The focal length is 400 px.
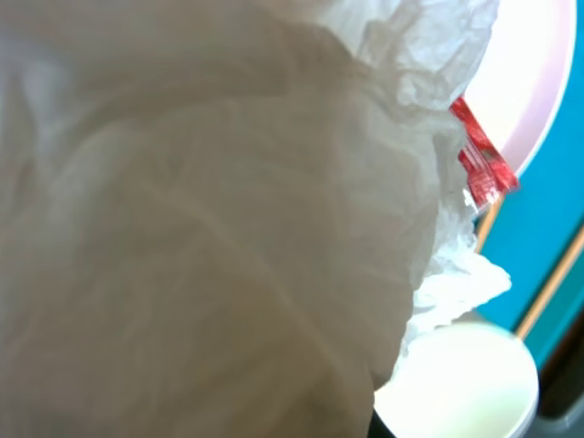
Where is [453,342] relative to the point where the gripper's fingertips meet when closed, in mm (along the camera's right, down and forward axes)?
(57, 13, 52)

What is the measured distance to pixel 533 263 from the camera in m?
0.237

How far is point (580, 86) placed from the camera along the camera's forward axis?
0.669ft

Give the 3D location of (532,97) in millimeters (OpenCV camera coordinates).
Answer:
(121, -61, 192)

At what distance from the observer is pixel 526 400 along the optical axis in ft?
0.520

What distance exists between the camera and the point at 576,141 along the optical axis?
214 millimetres

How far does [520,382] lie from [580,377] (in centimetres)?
13.8

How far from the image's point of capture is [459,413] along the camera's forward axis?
0.164 metres

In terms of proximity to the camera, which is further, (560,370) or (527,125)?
(560,370)

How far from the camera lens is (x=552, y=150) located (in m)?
0.214

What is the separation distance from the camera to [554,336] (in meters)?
0.244

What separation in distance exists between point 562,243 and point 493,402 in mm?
126

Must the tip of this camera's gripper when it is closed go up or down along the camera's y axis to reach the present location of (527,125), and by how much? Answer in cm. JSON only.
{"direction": "up", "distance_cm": 8.2}

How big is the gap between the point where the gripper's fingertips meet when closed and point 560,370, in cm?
25.9

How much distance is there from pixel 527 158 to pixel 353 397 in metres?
0.176

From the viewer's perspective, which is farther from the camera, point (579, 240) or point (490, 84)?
point (579, 240)

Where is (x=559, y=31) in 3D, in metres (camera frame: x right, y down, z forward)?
(0.125, -0.088, 0.177)

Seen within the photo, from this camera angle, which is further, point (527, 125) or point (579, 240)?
point (579, 240)

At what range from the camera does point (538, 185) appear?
22.1 cm

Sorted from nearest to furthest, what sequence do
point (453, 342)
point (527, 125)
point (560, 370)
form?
point (453, 342) < point (527, 125) < point (560, 370)

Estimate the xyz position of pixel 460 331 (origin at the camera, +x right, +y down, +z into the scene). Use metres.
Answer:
(0.063, 0.042, 0.144)

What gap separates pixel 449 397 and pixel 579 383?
0.500ft

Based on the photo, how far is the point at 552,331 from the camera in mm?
244

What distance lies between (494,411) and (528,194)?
124 mm

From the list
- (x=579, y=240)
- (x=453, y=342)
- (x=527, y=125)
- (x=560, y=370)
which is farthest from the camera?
(x=560, y=370)
